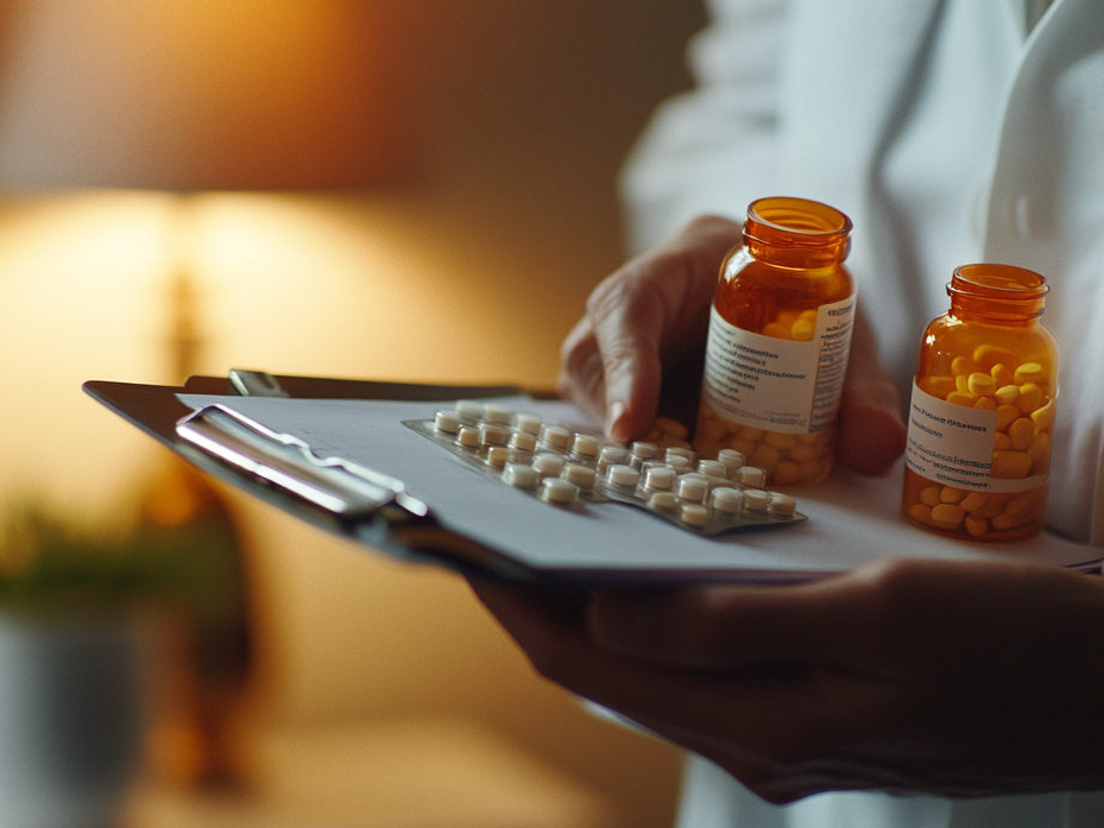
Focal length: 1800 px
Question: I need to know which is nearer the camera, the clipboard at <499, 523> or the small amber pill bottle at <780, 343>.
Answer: clipboard

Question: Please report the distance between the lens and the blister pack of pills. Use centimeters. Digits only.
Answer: 53.6

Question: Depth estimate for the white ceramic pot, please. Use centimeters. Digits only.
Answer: 96.7

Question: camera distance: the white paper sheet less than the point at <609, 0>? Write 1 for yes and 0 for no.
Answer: 1

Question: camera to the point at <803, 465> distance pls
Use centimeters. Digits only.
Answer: 57.6

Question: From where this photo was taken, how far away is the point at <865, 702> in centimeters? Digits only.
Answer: 48.5

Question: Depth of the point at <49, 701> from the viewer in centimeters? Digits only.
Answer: 96.5

